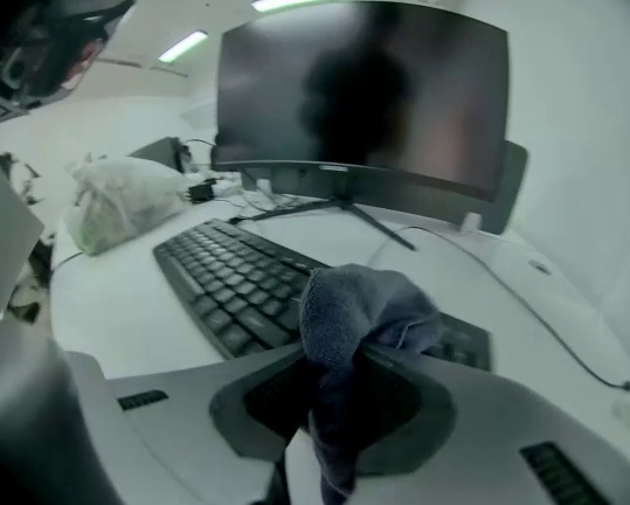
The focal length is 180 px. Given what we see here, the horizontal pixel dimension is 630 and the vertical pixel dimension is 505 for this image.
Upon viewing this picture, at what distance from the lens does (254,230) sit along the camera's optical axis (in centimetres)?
32.9

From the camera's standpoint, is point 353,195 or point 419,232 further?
point 353,195

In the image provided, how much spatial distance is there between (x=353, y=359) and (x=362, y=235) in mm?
249

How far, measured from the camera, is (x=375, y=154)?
278 mm

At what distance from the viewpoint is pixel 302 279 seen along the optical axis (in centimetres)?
17.5

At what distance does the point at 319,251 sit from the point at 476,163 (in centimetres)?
31.2

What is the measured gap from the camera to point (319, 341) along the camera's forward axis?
8.7 centimetres

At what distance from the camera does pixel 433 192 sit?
35.8 centimetres

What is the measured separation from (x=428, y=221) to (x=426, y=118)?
239 mm

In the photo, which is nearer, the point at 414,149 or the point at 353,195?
the point at 414,149

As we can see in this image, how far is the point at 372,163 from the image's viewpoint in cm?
28.7

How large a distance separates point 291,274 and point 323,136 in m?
0.267

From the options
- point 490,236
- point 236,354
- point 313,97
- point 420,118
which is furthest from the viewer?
point 490,236

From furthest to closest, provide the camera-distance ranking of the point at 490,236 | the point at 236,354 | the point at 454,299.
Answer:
1. the point at 490,236
2. the point at 454,299
3. the point at 236,354

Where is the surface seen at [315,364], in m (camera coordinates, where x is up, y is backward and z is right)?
(-0.059, -0.085, -0.001)

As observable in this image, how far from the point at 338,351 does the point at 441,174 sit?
324 millimetres

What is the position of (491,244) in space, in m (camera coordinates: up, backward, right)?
(0.019, -0.286, 0.398)

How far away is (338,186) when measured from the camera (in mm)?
438

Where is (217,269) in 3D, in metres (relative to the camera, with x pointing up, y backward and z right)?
(-0.018, -0.188, -0.109)

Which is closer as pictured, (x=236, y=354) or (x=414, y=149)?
(x=236, y=354)

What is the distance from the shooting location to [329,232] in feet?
1.049

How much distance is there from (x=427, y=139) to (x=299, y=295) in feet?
1.027

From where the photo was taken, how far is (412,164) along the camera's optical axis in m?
0.261
